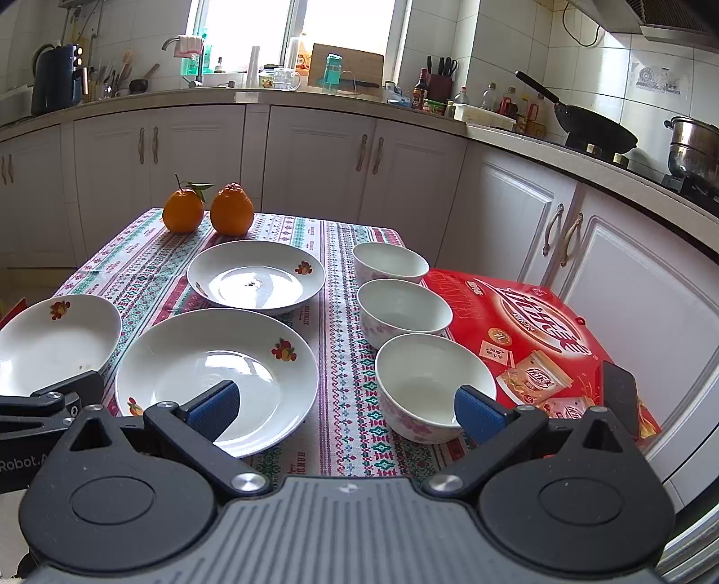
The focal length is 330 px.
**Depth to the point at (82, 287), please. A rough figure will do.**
About 15 inches

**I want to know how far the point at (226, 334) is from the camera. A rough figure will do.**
About 13 inches

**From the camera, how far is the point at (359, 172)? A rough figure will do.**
About 46 inches

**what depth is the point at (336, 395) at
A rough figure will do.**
About 12 inches

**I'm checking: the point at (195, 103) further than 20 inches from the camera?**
Yes

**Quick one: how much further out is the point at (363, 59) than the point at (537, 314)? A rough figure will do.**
About 29 inches

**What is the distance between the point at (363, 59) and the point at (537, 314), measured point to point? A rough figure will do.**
About 57 inches

